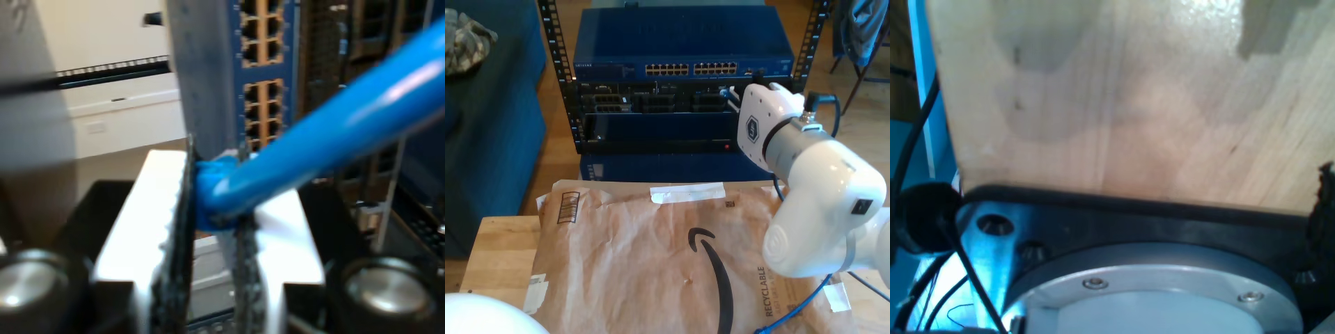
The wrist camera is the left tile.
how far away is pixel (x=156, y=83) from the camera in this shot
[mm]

Roughly 2645 mm.

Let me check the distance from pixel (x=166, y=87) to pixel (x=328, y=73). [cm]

Roughly 247.6 cm.

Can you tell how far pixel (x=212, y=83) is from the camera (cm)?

Roughly 31.5 cm.

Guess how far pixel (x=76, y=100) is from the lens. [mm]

Roughly 2530 mm.

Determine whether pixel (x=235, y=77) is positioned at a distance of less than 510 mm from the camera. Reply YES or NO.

YES.

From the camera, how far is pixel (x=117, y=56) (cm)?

Roughly 252.7 cm.

